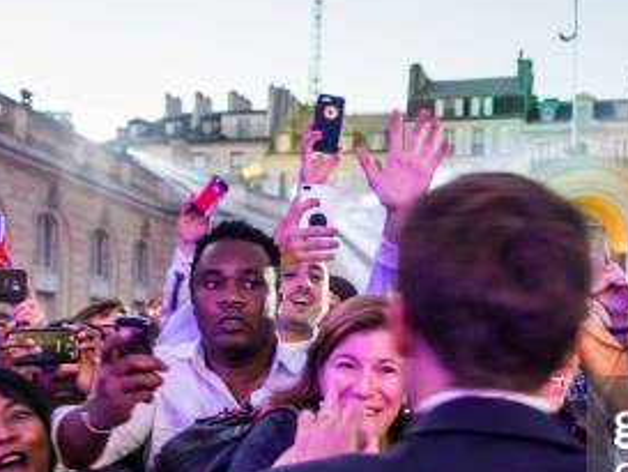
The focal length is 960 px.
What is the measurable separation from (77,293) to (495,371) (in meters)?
29.2

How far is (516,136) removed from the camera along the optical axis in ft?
238

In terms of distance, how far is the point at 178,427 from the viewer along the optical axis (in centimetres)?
379

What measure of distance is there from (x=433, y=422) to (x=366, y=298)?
1.50 metres

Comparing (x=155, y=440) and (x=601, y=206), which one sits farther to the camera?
(x=601, y=206)

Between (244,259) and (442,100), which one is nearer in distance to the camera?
(244,259)

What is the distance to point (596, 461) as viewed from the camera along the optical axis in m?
1.60

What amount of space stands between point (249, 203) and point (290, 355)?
38.2 metres

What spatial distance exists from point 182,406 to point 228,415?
28.0 inches

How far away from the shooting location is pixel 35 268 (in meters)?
27.3

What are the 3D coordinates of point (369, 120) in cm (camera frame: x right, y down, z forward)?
(458, -931, 7898)

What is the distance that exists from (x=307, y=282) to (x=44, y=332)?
160 centimetres

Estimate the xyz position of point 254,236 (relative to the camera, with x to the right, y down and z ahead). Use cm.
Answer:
(-26, 0, 433)

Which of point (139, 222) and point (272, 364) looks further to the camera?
point (139, 222)

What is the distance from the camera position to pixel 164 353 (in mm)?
4301

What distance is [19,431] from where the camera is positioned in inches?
108

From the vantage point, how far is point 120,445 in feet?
10.7

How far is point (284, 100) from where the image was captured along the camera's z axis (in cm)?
7552

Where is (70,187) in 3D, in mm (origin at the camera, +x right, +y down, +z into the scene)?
(-6694, -1298, 28290)

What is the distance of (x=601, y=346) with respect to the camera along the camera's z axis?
12.8 ft

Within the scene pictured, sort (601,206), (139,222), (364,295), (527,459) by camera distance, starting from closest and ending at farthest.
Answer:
(527,459)
(364,295)
(139,222)
(601,206)

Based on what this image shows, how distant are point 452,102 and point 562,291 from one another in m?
76.4

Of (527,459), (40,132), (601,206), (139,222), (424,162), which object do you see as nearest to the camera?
(527,459)
